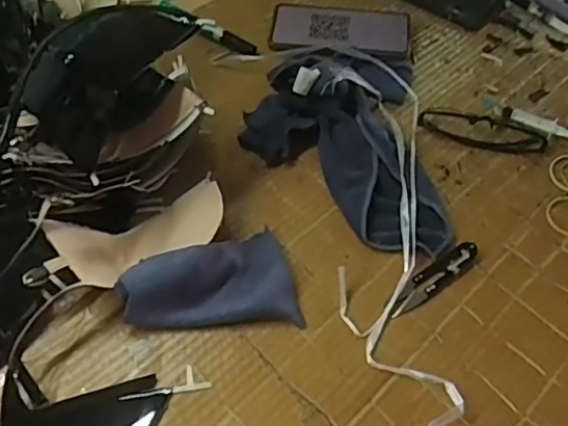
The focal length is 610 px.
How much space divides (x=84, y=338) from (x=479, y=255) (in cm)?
35.2

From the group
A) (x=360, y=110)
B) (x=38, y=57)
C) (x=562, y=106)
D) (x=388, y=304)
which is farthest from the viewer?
(x=562, y=106)

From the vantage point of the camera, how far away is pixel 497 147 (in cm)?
62.9

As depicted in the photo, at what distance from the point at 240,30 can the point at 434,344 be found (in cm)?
43.3

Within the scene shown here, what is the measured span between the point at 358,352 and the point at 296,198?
16.5 centimetres

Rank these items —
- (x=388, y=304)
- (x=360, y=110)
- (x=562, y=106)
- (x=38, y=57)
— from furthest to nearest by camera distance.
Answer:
(x=562, y=106)
(x=360, y=110)
(x=388, y=304)
(x=38, y=57)

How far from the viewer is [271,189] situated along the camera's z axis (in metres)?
0.590

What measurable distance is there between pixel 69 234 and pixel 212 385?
0.175m

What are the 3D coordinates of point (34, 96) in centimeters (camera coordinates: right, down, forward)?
(-19.1, -9.0, 47.5)

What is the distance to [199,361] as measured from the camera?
0.489 meters

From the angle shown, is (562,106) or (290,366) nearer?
(290,366)

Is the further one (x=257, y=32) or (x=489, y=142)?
(x=257, y=32)

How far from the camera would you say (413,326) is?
1.684ft

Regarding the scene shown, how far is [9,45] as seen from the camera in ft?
1.891

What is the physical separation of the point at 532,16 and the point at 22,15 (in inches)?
23.48

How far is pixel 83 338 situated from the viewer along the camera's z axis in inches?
19.80

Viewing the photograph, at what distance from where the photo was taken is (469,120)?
0.645m

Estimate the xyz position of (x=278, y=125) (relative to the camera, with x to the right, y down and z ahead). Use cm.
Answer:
(-0.5, -8.9, 61.2)

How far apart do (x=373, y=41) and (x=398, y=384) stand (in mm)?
402

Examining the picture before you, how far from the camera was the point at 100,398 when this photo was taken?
0.455m

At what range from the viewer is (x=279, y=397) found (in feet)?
1.555

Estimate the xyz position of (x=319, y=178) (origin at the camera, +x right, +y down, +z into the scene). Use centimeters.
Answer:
(3.5, -3.5, 60.1)
